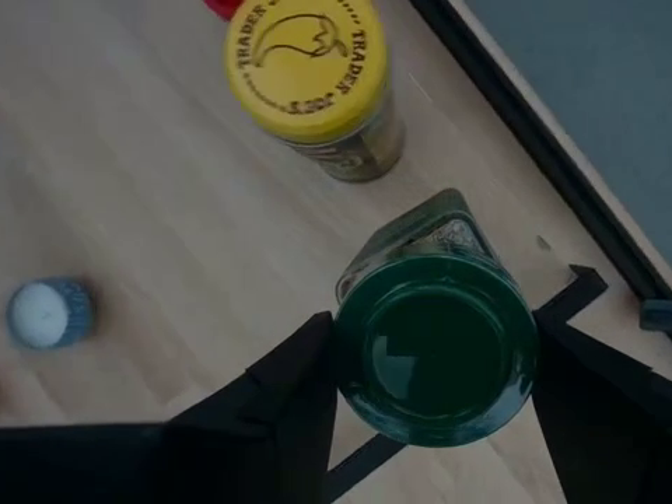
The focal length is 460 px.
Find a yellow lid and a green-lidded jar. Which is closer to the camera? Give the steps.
Yellow lid: pixel (307, 65), depth ~ 13.1 cm
Green-lidded jar: pixel (434, 349), depth ~ 9.1 cm
Comparison: 9.1 < 13.1
Answer: green-lidded jar
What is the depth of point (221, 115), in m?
0.249
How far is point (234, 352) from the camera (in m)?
0.251
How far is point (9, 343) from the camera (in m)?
0.421
